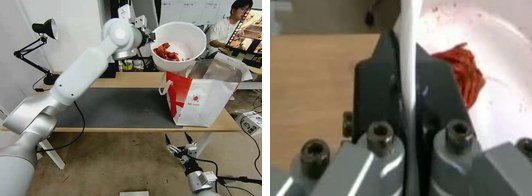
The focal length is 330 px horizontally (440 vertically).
1. Which is at a greater distance from the camera, the surface at (484, 62) or the surface at (380, 139)?
The surface at (484, 62)
2. What's the camera's distance to the surface at (465, 37)? Report lengths in meters.
0.220 m
3. Need depth of the surface at (324, 123) from the camera. Report lengths in meters.
0.611 m
4. distance camera the surface at (506, 118)
Report lengths in meters.
0.222 m
5. Calculate the distance from the surface at (506, 118) to the surface at (325, 53). Report lengths in meters.
0.548 m
6. From this vantage point, how far off is the surface at (325, 53)? Report lengths in meters.
0.709 m
7. What depth would a depth sensor at the camera report for the surface at (291, 19)? Report lengths in meters.
1.919 m
8. How far from the surface at (380, 139) is the surface at (291, 19)? Report lengths in meters.
1.978 m
